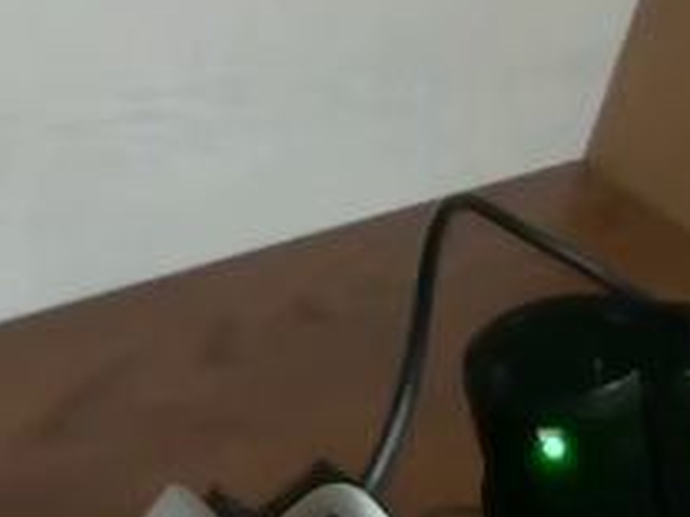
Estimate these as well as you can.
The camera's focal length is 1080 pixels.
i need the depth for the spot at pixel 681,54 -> 104.5 cm
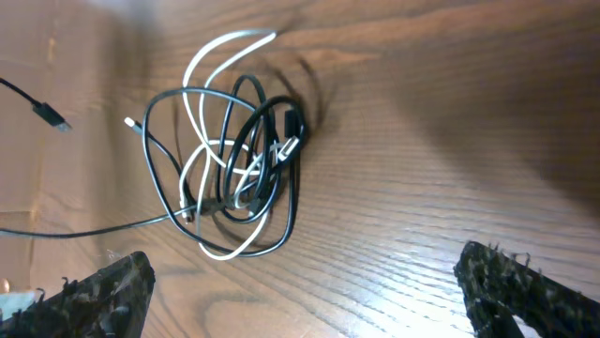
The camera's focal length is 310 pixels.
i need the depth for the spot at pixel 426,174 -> 16.5 cm
